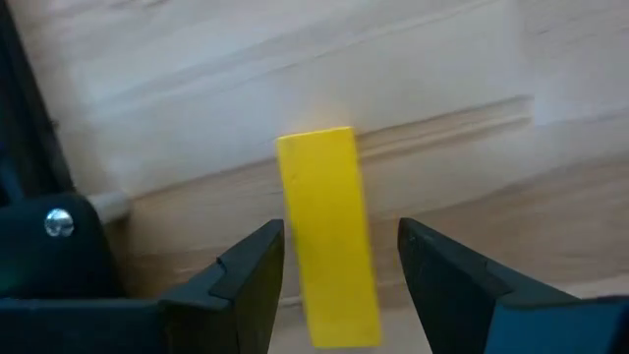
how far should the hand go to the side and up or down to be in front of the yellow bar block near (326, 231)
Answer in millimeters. 7 mm to the left; 4 mm up.
